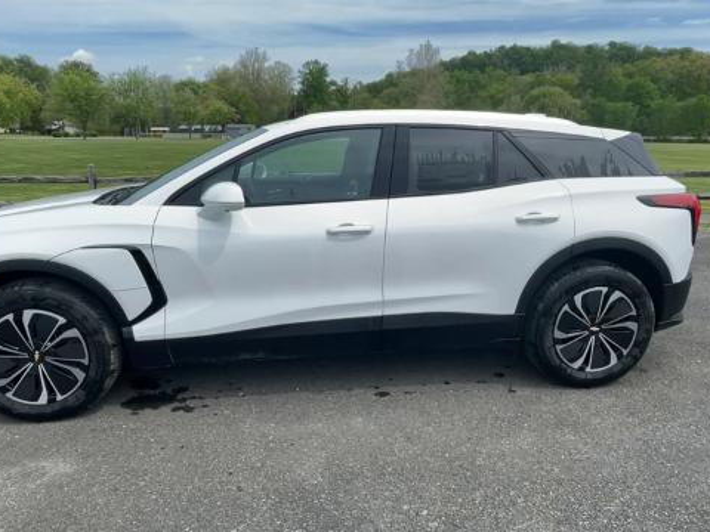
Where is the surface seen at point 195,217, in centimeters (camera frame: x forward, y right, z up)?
(313, -84, 25)

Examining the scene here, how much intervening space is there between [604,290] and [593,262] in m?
0.18

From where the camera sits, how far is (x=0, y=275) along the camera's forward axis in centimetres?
301

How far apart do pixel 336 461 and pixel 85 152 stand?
1870 inches

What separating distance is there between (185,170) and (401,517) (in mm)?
2080

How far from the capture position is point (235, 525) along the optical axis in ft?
7.71

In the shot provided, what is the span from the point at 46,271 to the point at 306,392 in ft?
5.26

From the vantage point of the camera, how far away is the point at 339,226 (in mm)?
3203

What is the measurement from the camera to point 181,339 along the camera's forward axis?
10.4ft

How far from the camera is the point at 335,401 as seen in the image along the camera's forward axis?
347 cm

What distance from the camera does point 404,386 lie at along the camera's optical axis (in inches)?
146

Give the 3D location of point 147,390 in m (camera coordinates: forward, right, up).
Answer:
(3.55, -1.26, -0.76)

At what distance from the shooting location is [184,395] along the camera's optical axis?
3.51 meters

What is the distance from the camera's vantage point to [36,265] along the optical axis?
117 inches

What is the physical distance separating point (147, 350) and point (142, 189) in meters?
0.92

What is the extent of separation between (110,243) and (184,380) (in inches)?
43.0

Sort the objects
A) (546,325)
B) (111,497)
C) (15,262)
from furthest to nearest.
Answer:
(546,325)
(15,262)
(111,497)

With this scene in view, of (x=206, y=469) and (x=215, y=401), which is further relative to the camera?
(x=215, y=401)

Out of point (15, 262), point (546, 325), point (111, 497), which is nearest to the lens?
point (111, 497)

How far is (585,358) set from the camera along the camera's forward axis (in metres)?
3.68

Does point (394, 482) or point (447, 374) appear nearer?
point (394, 482)

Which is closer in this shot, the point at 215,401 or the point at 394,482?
the point at 394,482

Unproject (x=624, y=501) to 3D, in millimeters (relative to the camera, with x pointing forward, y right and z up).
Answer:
(2602, 1125, -988)
